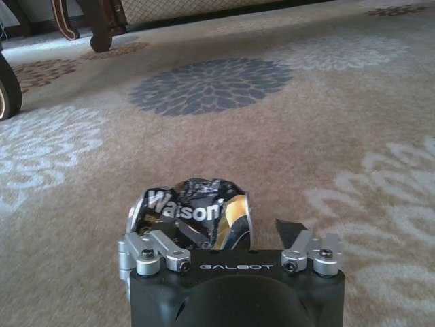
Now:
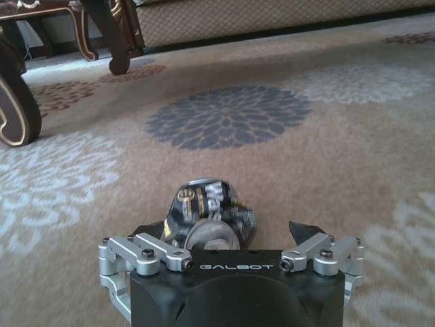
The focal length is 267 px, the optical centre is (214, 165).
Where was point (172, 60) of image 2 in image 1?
[155, 37]
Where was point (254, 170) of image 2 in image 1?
[234, 131]
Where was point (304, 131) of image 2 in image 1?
[284, 96]
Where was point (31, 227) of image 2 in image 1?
[16, 190]
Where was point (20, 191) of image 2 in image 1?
[3, 159]
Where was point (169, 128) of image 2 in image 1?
[152, 98]
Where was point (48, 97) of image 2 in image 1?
[28, 74]
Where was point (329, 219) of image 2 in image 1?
[303, 168]
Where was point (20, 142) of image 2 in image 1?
[1, 117]
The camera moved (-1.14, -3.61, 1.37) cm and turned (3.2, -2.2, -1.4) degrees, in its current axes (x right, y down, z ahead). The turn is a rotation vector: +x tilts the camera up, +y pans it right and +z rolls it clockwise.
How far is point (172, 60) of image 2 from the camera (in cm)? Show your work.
Match in image 1: (155, 37)
Lens distortion: small
With the camera's turn undone = (155, 37) rotated by (-3.2, 2.2, 1.4) degrees = (170, 55)
Parallax in y = 55 − 60 = -5 px, too small to triangulate
Estimated depth ≈ 128.6 cm
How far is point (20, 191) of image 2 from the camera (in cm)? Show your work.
Match in image 1: (3, 159)
Lens distortion: small
With the camera's turn undone = (3, 159) rotated by (-3.2, 2.2, 1.4) degrees = (19, 169)
Parallax in y = 169 − 191 = -22 px
Pixels from centre = 169 − 165 = 4 px
Depth = (focal length × move down − pixels from centre × move ahead) / parallax = (267 × (-3.61) − 4 × 1.37) / (-22) = (-963.87 − 5.48) / (-22) = -969.35 / (-22) = 44.1 cm
